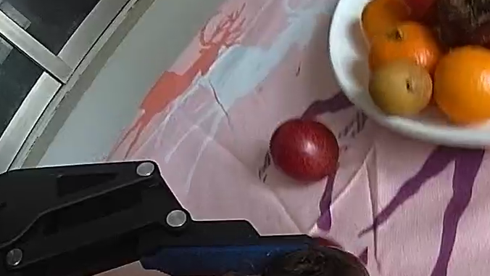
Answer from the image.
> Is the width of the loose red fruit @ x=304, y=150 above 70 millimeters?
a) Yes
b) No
b
